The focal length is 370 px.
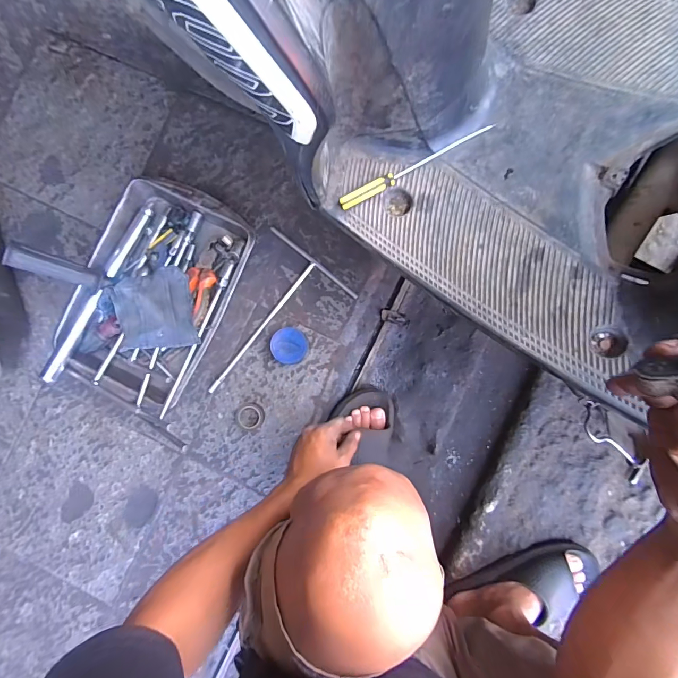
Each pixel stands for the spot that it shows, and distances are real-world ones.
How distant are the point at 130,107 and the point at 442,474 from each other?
0.892 meters

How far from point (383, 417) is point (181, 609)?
0.394m

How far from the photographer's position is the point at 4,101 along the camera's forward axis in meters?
0.712

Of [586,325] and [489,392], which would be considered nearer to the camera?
[586,325]

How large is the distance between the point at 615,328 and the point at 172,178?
0.714m

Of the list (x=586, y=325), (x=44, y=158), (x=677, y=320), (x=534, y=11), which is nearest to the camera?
(x=677, y=320)

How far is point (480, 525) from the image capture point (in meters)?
0.627

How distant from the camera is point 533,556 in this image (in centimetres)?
61.0

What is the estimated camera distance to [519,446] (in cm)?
63.2

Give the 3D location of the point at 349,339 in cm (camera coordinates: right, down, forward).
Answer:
(1.9, 0.3, 65.0)

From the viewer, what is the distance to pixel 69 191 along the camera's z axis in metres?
0.697

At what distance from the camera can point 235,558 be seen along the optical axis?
0.395 metres

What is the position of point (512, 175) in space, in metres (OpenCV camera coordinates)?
(0.192, -0.179, 0.405)

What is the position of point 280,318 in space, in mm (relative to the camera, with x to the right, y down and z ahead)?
(-103, -36, 652)

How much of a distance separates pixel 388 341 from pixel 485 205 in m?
0.312

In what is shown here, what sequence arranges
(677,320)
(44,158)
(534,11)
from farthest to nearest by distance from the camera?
(44,158), (534,11), (677,320)

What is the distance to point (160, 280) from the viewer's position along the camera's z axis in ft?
1.962

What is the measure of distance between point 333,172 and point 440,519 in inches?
24.00

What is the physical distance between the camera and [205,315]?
61.9cm

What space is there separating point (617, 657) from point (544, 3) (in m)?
0.628

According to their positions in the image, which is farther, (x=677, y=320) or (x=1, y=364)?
(x=1, y=364)

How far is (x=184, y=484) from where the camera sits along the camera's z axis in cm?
65.0

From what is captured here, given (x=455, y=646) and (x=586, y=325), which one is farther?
(x=455, y=646)
